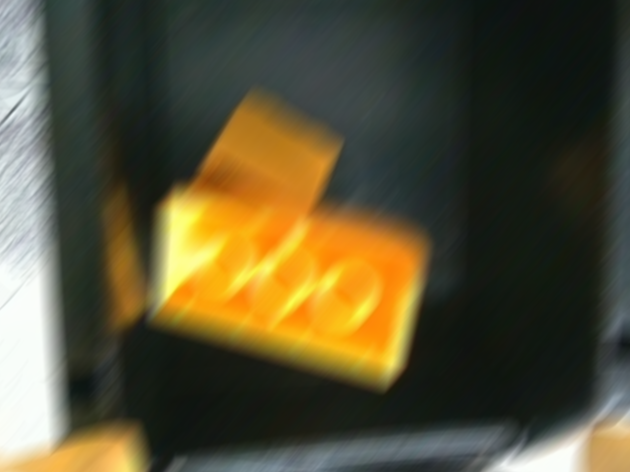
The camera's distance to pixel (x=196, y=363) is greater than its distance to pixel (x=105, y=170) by 74 mm.
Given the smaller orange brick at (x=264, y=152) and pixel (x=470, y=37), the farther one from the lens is pixel (x=470, y=37).
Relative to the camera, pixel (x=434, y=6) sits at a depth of 177 mm.
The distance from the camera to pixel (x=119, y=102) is 110 mm.
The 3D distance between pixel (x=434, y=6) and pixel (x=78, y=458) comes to 164 mm.
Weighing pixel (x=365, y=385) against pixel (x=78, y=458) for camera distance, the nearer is pixel (x=78, y=458).
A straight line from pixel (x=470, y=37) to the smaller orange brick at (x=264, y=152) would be 81 mm long.
